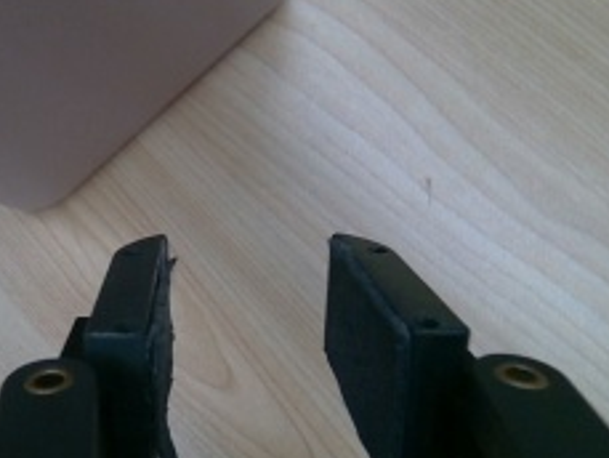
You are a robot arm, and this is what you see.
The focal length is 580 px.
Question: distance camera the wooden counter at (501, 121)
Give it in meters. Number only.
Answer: 0.231

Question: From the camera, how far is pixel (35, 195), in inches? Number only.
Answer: 7.3

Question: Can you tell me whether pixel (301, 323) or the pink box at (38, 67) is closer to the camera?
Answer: pink box at (38, 67)

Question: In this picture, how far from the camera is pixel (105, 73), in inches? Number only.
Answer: 6.3

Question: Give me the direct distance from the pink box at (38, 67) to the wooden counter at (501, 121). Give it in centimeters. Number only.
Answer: 16.8

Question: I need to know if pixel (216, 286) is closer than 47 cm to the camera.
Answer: yes

